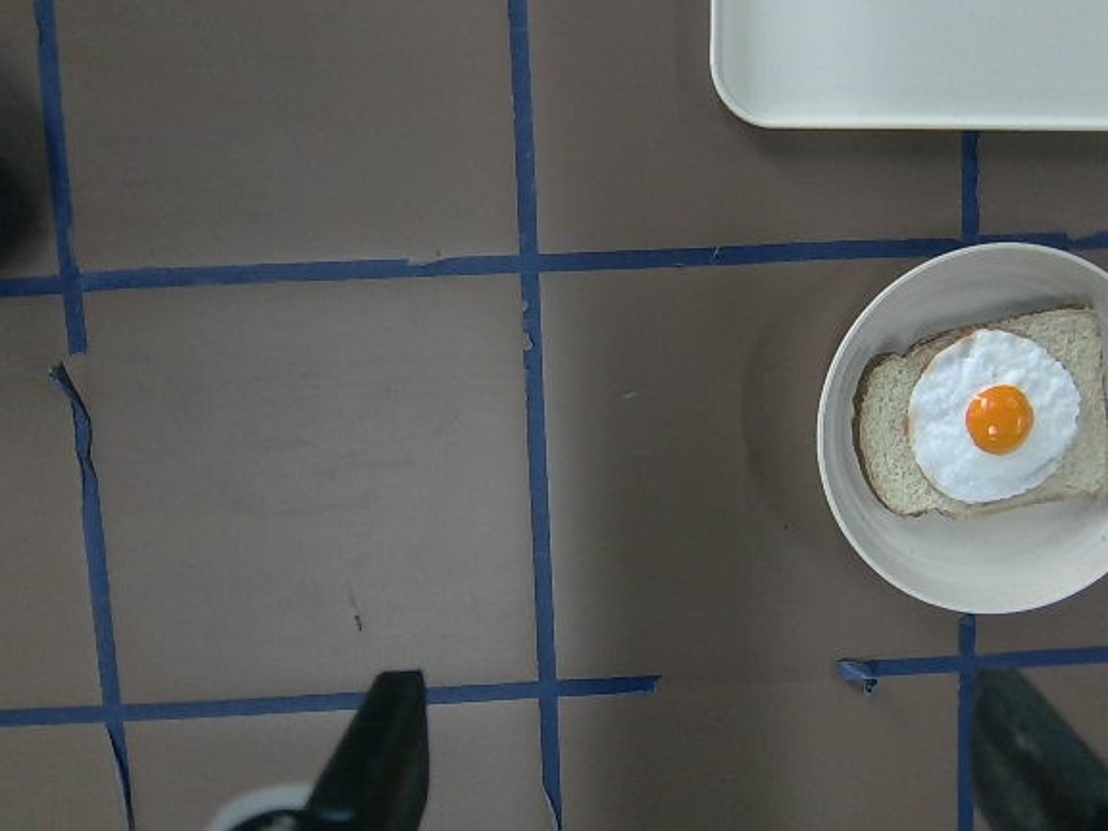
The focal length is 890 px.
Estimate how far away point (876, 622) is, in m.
0.508
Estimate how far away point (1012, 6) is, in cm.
47.4
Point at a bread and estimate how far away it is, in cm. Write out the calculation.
Location: (1066, 331)
Opposite edges: (854, 435), (1105, 399)
Apparent span = sqrt((1105 - 854)^2 + (435 - 399)^2) = 254 px
Physical span ≈ 13.7 cm
Distance from the camera = focal length * physical span / apparent span = 890 * 13.7 / 254 = 48.0 cm
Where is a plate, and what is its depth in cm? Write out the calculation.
Location: (1028, 556)
Opposite edges: (1000, 245), (1000, 612)
Apparent span = 612 - 245 = 367 px
Physical span ≈ 19.9 cm
Distance from the camera = focal length * physical span / apparent span = 890 * 19.9 / 367 = 48.3 cm
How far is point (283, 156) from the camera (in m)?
0.467
